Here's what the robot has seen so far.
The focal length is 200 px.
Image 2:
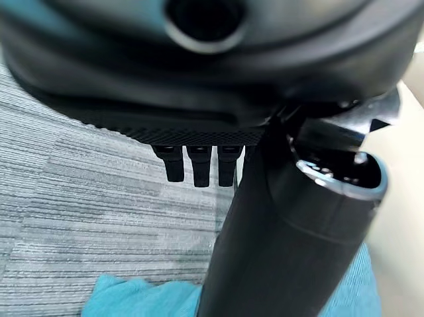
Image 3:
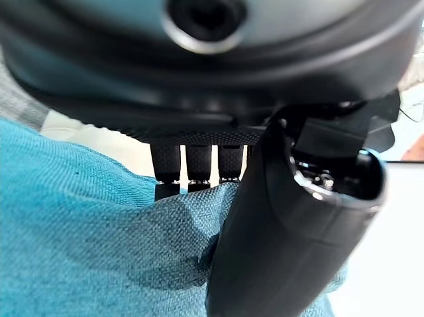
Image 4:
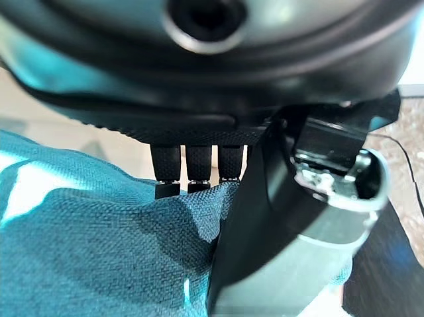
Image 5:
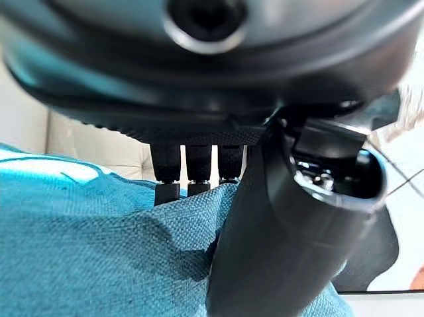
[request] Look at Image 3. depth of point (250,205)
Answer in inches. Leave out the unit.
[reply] 2.9
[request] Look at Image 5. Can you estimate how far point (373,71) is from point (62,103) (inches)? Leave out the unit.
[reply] 3.4
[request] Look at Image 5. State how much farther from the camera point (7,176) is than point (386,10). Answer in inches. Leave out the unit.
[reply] 2.5
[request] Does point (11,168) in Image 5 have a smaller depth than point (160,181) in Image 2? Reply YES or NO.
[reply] YES
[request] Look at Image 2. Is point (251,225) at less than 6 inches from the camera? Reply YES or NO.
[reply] YES
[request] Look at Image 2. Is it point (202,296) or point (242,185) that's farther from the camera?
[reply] point (202,296)
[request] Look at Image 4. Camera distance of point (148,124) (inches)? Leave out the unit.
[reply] 2.7
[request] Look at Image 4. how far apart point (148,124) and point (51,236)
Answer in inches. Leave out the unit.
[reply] 2.8
